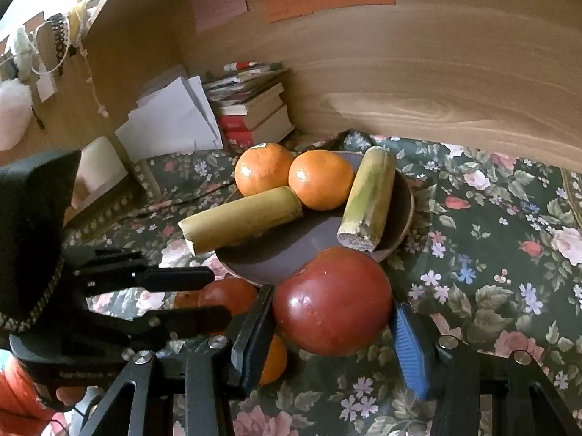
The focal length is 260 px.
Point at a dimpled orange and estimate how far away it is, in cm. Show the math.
Pixel: (320, 176)
Edge pixels: (311, 208), (328, 151)
Size in the image = √((328 - 311)² + (208 - 151)²) = 59 px
Physical size ≈ 5.6 cm
Depth = focal length × physical size / size in the image = 260 × 5.6 / 59 = 24.7 cm
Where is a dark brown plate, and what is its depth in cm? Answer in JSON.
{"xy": [268, 258], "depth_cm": 22.2}
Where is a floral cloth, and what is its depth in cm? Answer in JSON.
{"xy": [506, 256], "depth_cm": 18.6}
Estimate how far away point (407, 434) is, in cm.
10.7
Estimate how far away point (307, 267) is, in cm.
10.3
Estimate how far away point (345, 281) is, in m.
0.092
